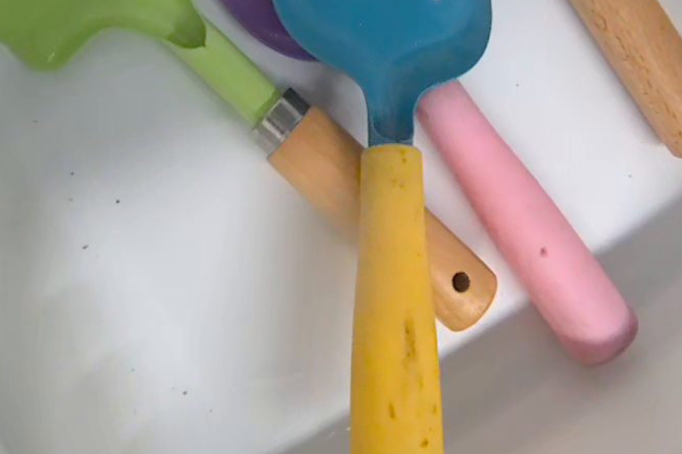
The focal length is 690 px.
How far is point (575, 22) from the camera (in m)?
0.248
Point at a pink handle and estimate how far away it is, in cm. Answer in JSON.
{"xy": [518, 230], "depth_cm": 21.8}
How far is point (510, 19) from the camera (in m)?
0.242
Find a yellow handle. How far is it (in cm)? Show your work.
Location: (390, 284)
Opposite edges: (351, 361), (439, 361)
Size in the image = 439 - 351 = 88 px
True size ≈ 2.3 cm
Distance = focal length * true size / size in the image = 690 * 2.3 / 88 = 18.0 cm
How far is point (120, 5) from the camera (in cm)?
20.4
